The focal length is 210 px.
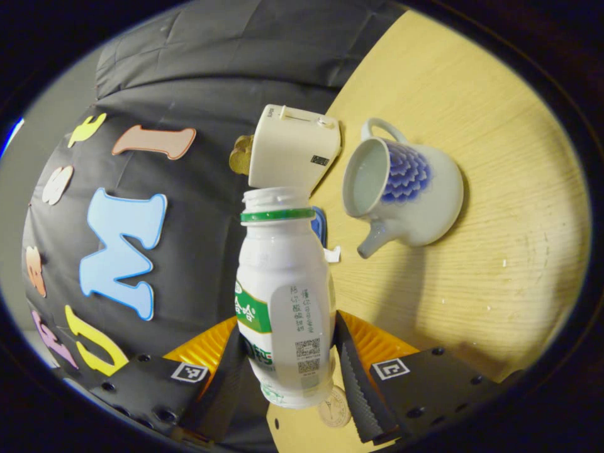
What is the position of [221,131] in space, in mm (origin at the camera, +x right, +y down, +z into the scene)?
(-232, -323, 503)

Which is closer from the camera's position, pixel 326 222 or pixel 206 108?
pixel 326 222

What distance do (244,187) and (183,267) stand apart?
29.3cm

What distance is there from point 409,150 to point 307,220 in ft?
0.251

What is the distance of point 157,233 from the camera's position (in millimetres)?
427

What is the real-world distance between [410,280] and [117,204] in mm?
694

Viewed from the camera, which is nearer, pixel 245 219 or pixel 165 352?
pixel 245 219

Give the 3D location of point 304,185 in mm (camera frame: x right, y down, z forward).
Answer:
(6, -106, 447)

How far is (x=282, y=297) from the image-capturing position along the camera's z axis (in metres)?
0.084

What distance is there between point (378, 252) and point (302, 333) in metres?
0.144

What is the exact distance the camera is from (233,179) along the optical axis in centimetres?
52.1

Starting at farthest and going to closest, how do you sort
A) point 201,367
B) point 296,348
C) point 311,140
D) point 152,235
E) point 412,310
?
point 152,235
point 311,140
point 412,310
point 296,348
point 201,367

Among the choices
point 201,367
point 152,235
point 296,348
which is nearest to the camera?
point 201,367

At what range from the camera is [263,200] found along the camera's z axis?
0.089 metres

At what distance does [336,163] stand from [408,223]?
29.2cm

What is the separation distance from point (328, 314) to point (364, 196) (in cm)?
8.6

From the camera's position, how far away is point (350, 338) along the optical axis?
0.304ft

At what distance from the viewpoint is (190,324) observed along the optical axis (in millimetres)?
397

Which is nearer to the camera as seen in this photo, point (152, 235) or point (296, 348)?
point (296, 348)

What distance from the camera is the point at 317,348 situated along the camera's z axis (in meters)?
0.087

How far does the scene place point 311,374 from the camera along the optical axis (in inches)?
3.41

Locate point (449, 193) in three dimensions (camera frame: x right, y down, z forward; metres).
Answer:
(0.089, -0.022, 0.095)

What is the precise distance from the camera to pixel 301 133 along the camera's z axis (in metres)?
0.317
